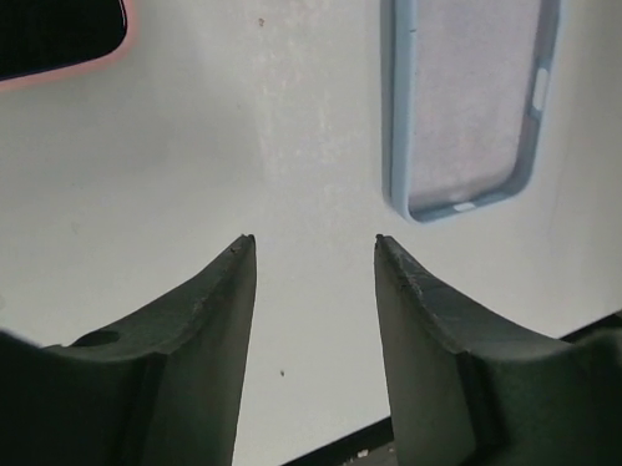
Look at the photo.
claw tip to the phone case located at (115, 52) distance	8.1 cm.
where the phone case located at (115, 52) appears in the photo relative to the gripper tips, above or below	Above.
